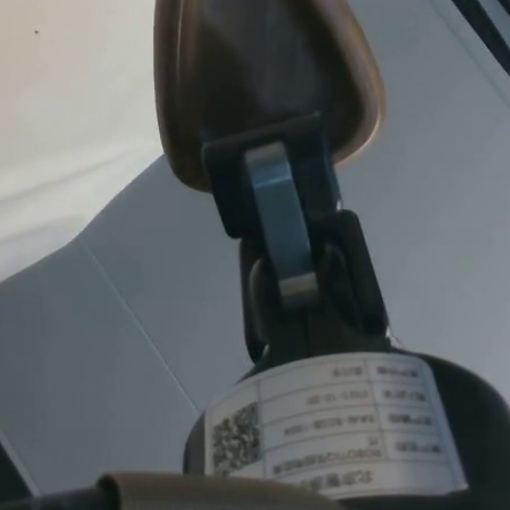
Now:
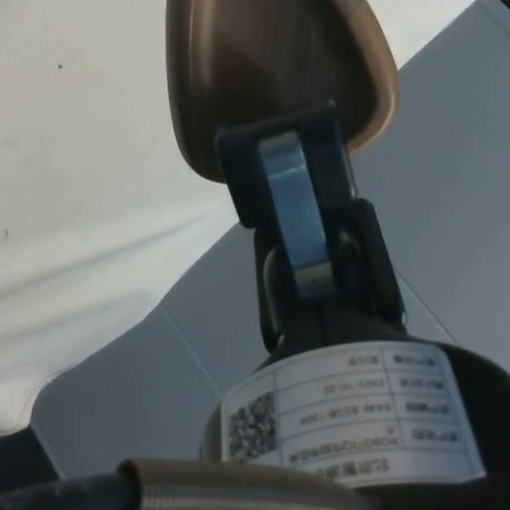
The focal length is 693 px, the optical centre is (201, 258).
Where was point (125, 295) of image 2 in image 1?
[54, 220]
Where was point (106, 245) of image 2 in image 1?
[46, 178]
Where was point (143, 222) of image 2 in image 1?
[82, 158]
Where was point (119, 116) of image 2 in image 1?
[78, 71]
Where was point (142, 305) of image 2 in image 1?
[68, 228]
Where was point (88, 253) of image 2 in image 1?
[29, 185]
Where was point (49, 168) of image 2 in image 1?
[9, 116]
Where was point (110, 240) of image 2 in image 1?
[50, 174]
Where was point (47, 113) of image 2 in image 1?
[16, 71]
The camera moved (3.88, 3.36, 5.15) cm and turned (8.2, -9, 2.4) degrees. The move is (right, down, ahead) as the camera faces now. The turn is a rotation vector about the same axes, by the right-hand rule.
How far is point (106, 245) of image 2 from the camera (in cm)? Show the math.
Match in image 1: (46, 178)
Lens distortion: small
Without the rotation = (46, 178) rotated by (-8.2, 9, -2.4) degrees = (157, 283)
Shift in x = 157 - 106 = 51 px
Pixels from centre = 157 - 201 = -44 px
Depth = (focal length × move right - pixels from centre × move ahead) / shift = (693 × 3.88 - (-44) × 5.15) / 51 = (2688.84 - (-226.6)) / 51 = 2915.44 / 51 = 57.2 cm
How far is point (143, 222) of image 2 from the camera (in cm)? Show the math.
Match in image 1: (82, 158)
Lens distortion: small
Without the rotation = (82, 158) rotated by (-8.2, 9, -2.4) degrees = (191, 261)
Shift in x = 191 - 143 = 48 px
Pixels from centre = 191 - 201 = -10 px
Depth = (focal length × move right - pixels from centre × move ahead) / shift = (693 × 3.88 - (-10) × 5.15) / 48 = (2688.84 - (-51.5)) / 48 = 2740.34 / 48 = 57.1 cm
